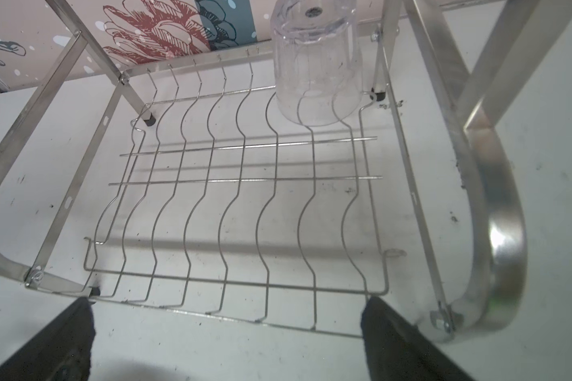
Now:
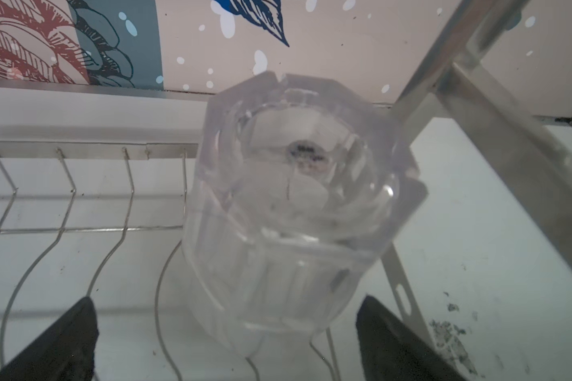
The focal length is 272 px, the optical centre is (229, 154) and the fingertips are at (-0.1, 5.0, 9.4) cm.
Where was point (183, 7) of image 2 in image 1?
out of view
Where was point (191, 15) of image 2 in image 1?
out of view
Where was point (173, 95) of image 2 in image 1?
[264, 43]
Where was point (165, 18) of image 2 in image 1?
out of view
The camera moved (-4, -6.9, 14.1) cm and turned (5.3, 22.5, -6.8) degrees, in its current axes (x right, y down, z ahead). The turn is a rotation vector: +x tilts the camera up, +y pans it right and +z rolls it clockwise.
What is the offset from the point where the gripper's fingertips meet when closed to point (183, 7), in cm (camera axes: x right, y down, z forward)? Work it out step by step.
Match in image 1: out of view, so can't triangulate
Estimated depth ≈ 27.3 cm
Right of the camera ≈ -4.6 cm
Down from the camera ≈ -13.9 cm
Offset = (right, down, depth) − fingertips = (-4.6, -13.9, 27.3) − (-0.1, 5.0, 9.4) = (-4.5, -18.9, 17.9) cm
Is that point where the fingertips would close? no
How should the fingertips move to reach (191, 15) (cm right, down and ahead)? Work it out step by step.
Match in image 1: out of view, so can't triangulate
Estimated depth ≈ 27.9 cm
Right of the camera ≈ -3.9 cm
Down from the camera ≈ -13.4 cm
Offset = (right, down, depth) − fingertips = (-3.9, -13.4, 27.9) − (-0.1, 5.0, 9.4) = (-3.8, -18.4, 18.5) cm
Is that point where the fingertips would close? no
